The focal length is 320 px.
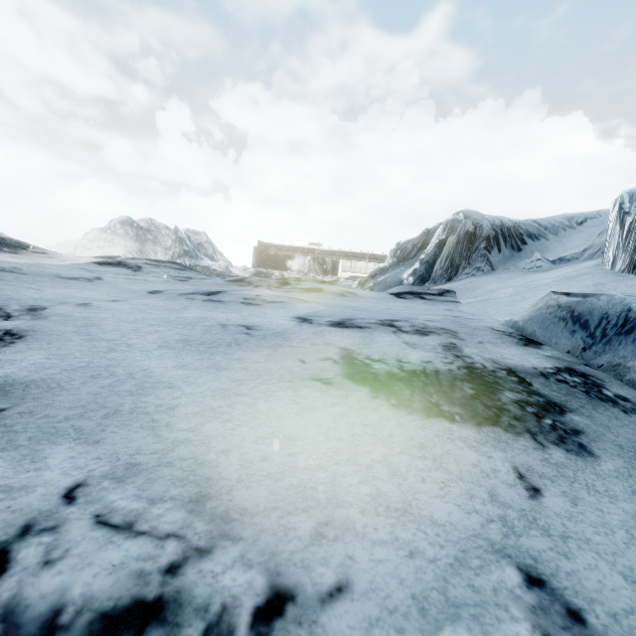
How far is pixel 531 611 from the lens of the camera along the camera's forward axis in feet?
2.11

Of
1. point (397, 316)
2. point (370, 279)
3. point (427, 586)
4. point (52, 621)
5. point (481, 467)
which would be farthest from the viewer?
point (370, 279)

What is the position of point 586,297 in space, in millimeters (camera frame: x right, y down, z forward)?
(2620, -199, 3100)

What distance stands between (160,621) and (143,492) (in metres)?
0.31

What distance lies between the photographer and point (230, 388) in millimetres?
1430

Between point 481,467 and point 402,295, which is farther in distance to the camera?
point 402,295

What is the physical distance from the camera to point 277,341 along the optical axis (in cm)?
224

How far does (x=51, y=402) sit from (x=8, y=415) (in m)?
0.12

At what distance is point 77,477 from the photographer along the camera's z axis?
31.5 inches

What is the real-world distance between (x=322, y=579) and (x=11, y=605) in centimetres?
52

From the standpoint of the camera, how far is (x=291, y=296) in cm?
530

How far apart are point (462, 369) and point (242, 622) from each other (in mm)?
1736

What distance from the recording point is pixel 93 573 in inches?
22.7

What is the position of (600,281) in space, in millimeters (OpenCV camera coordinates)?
(4859, -623, 5465)

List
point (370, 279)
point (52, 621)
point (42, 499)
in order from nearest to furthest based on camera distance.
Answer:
point (52, 621)
point (42, 499)
point (370, 279)

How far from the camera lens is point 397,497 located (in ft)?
2.92

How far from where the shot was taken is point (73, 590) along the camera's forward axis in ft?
1.80

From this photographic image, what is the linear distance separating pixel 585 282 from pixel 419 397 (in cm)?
609

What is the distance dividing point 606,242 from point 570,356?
5709 millimetres

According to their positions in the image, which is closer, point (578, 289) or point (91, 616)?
point (91, 616)

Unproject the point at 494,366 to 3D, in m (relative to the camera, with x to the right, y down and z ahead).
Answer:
(1.16, 0.32, 2.10)

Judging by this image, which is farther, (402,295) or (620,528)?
(402,295)

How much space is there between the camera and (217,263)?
36.7m
